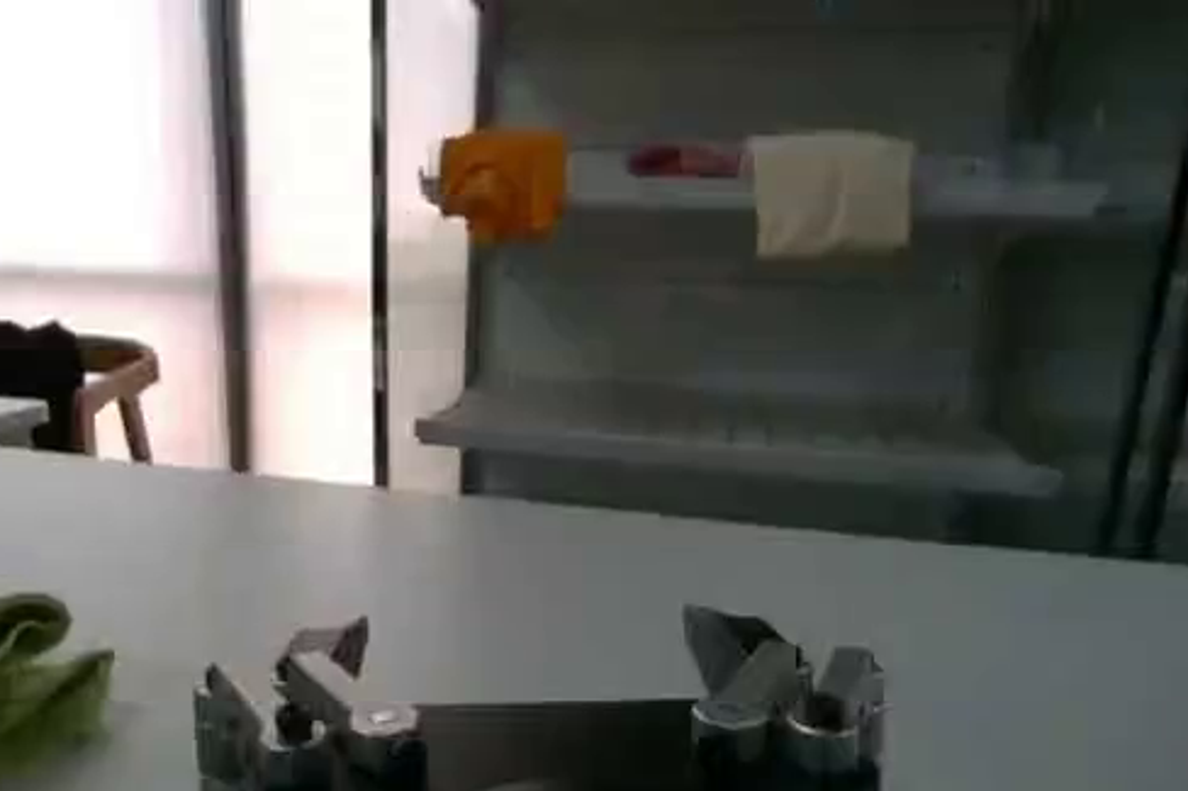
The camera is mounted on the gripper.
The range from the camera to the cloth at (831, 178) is 1043 millimeters.
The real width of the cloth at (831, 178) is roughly 193 millimeters.
